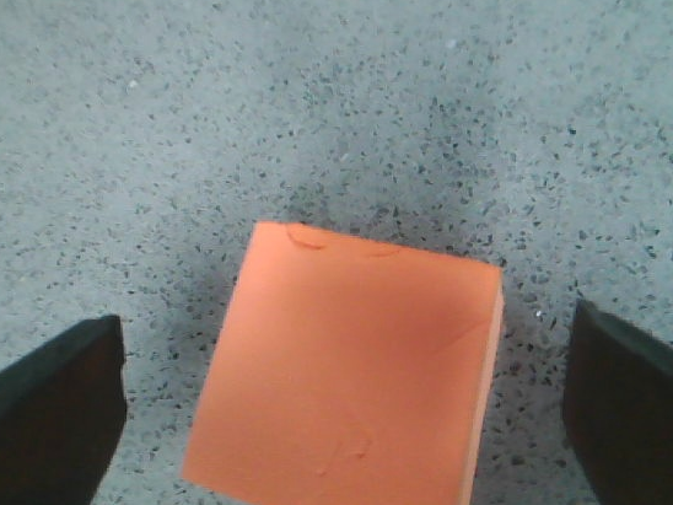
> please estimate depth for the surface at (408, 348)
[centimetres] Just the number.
13.0
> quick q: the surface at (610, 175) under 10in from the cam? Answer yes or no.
yes
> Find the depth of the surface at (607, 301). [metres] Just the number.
0.177
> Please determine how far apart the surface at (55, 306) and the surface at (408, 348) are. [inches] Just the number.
6.1
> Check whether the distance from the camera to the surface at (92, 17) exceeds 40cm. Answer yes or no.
no
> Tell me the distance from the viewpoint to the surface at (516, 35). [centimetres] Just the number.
20.4
